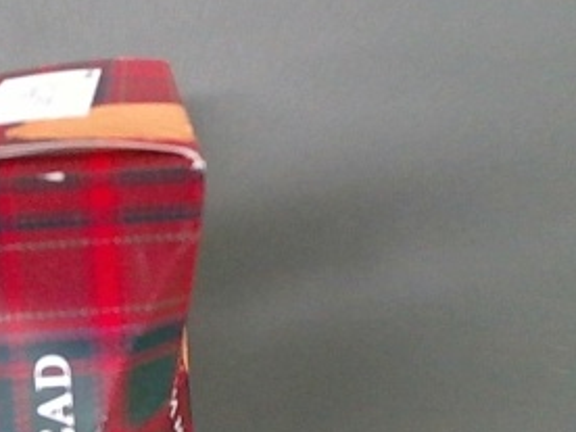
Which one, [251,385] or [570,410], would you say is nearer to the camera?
[251,385]

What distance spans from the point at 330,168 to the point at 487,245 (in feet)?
0.20

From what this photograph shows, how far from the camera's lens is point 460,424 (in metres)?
0.31

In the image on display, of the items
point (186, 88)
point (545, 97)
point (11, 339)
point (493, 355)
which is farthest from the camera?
point (493, 355)

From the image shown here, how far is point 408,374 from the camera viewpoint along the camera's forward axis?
11.92 inches

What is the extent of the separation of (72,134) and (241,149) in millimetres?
169

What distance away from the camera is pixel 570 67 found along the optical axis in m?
0.28

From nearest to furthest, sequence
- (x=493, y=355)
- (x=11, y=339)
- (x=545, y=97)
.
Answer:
(x=11, y=339)
(x=545, y=97)
(x=493, y=355)

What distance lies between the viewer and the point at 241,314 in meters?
0.29

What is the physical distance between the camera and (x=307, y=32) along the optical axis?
0.27 metres

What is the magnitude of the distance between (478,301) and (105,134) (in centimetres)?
22.0

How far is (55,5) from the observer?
0.821 ft

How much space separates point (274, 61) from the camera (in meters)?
0.27

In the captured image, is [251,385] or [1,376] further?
[251,385]

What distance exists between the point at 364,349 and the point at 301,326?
0.03 meters

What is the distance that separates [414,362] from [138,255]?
0.711 feet

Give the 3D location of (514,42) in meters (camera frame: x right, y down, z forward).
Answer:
(0.071, -0.055, 0.279)

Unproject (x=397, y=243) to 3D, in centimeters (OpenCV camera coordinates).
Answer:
(3.6, 1.0, 29.0)

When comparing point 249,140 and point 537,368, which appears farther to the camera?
point 537,368

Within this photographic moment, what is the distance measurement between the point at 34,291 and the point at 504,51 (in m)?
0.22

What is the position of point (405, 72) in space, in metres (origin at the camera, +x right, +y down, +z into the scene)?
(0.037, -0.046, 0.275)

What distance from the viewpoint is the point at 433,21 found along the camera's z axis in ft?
0.90

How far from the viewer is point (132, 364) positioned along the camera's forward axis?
10.2 centimetres
